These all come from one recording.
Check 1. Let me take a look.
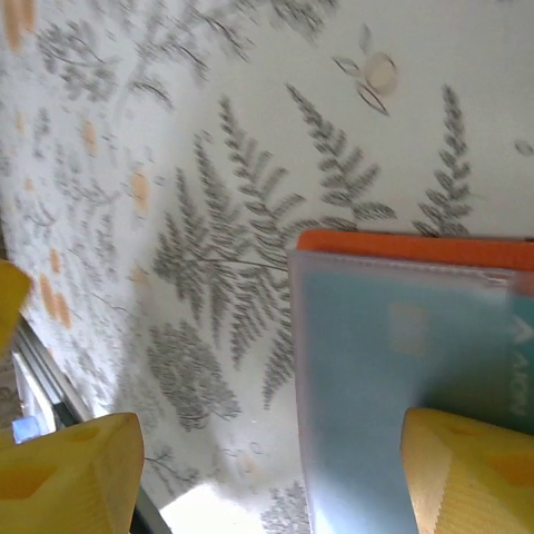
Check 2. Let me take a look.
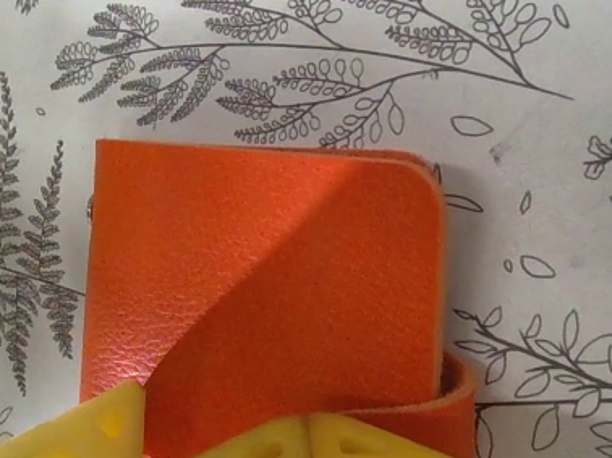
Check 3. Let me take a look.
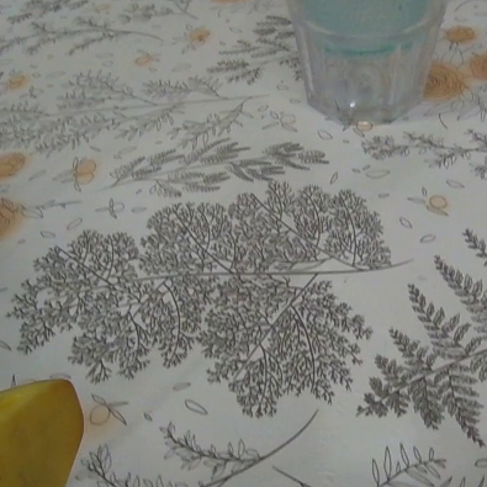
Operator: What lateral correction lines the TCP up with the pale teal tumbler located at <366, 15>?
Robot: 2.2 centimeters right
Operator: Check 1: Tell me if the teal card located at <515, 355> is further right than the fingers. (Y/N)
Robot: Y
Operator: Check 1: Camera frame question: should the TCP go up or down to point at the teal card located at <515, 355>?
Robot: up
